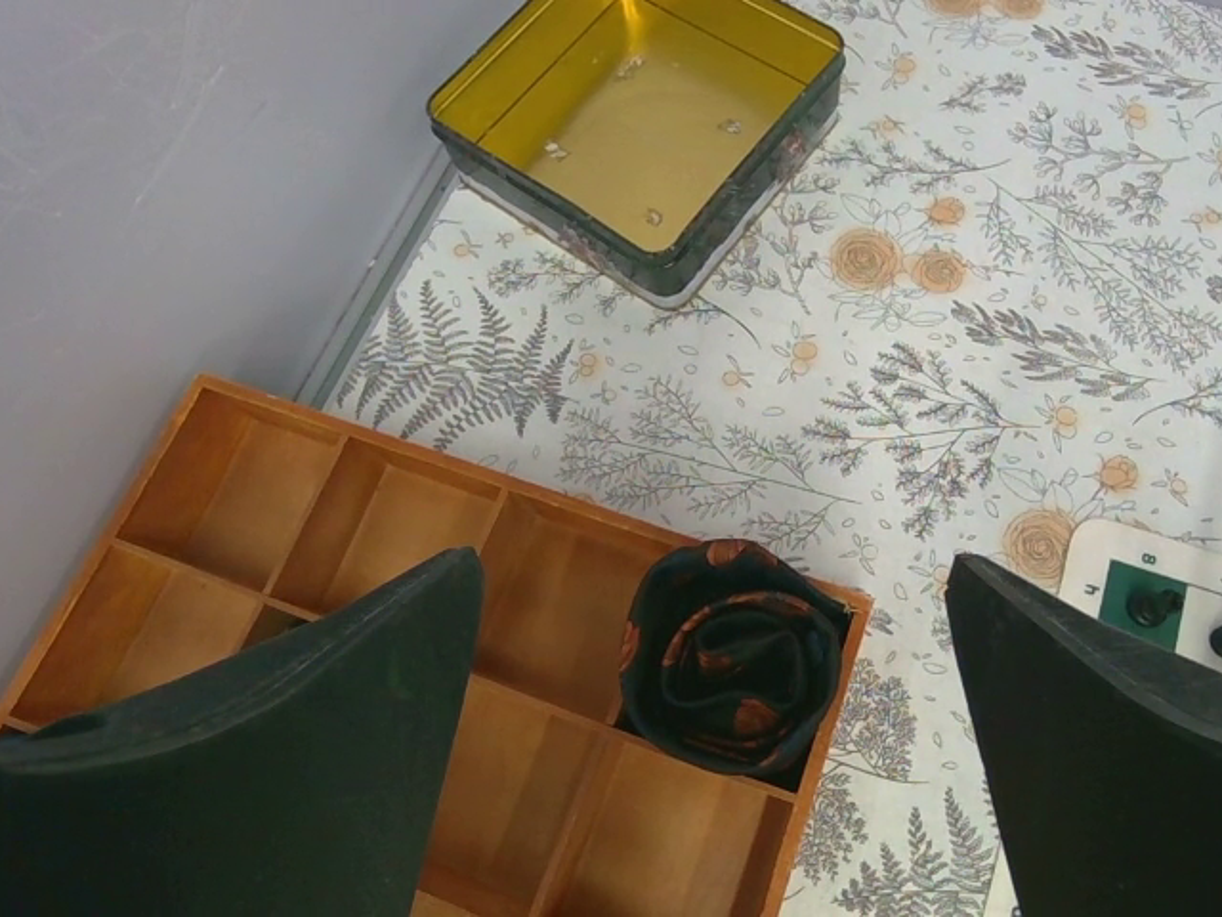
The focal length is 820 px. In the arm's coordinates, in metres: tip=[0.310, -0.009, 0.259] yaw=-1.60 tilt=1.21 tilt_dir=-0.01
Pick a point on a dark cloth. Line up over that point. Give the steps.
Dark cloth: at (734, 629)
Going straight down, the gripper lands at: (748, 675)
Error right in the picture ≈ -0.006 m
Error up in the picture ≈ 0.018 m
Picture right, in the arm's axes = (cos(yaw), sin(yaw)) = (cos(-1.60), sin(-1.60)) = (-0.029, -1.000)
Picture up, in the arm's axes = (-sin(yaw), cos(yaw)) = (1.000, -0.029)
Move = error right * picture right + error up * picture up = -0.006 * (-0.029, -1.000) + 0.018 * (1.000, -0.029) = (0.018, 0.005) m
Goal = tip + move = (0.310, -0.009) + (0.018, 0.005) = (0.328, -0.004) m
Length of the move = sqrt(0.018^2 + 0.005^2) = 0.019 m
Lined up already (within 0.02 m)? 0.019 < 0.02, so yes
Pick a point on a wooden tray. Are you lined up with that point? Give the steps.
Wooden tray: at (268, 459)
Going straight down, the gripper lands at: (748, 675)
Error right in the picture ≈ -0.252 m
Error up in the picture ≈ 0.115 m
Picture right, in the arm's axes = (cos(yaw), sin(yaw)) = (cos(-1.60), sin(-1.60)) = (-0.029, -1.000)
Picture up, in the arm's axes = (-sin(yaw), cos(yaw)) = (1.000, -0.029)
Move = error right * picture right + error up * picture up = -0.252 * (-0.029, -1.000) + 0.115 * (1.000, -0.029) = (0.122, 0.249) m
Goal = tip + move = (0.310, -0.009) + (0.122, 0.249) = (0.432, 0.240) m
Length of the move = sqrt(0.122^2 + 0.249^2) = 0.277 m
Lined up (within 0.02 m)? 0.277 >= 0.02, so no
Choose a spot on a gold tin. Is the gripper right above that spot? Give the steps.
Gold tin: at (632, 115)
Going straight down, the gripper lands at: (748, 675)
Error right in the picture ≈ -0.069 m
Error up in the picture ≈ 0.334 m
Picture right, in the arm's axes = (cos(yaw), sin(yaw)) = (cos(-1.60), sin(-1.60)) = (-0.029, -1.000)
Picture up, in the arm's axes = (-sin(yaw), cos(yaw)) = (1.000, -0.029)
Move = error right * picture right + error up * picture up = -0.069 * (-0.029, -1.000) + 0.334 * (1.000, -0.029) = (0.336, 0.059) m
Goal = tip + move = (0.310, -0.009) + (0.336, 0.059) = (0.646, 0.050) m
Length of the move = sqrt(0.336^2 + 0.059^2) = 0.341 m
Lined up (within 0.02 m)? 0.341 >= 0.02, so no
